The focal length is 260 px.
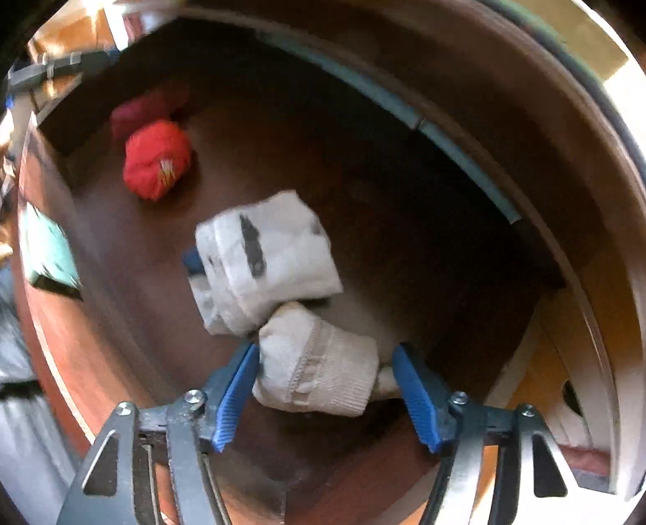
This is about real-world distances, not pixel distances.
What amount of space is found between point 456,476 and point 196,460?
0.205 ft

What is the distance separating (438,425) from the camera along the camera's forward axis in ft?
0.188

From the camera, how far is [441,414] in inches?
2.40

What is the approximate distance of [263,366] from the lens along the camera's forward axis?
0.102 meters

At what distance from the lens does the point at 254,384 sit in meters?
0.101

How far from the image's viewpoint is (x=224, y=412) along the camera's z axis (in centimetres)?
6.5

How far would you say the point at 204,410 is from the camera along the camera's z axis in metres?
0.062

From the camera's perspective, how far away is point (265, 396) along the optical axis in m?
0.100

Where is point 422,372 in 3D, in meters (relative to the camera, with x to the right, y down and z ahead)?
(0.037, 0.040, 0.084)

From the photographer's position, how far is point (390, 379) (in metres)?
0.109

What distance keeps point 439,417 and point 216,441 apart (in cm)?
6.4

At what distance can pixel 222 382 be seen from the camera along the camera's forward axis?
0.078 metres

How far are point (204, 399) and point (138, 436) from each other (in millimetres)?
27

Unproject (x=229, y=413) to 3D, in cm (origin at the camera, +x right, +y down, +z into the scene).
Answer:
(-3.0, 4.8, 6.7)

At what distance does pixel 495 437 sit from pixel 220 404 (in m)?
0.088

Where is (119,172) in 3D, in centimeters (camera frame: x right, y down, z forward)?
(-18.0, -8.5, 16.4)
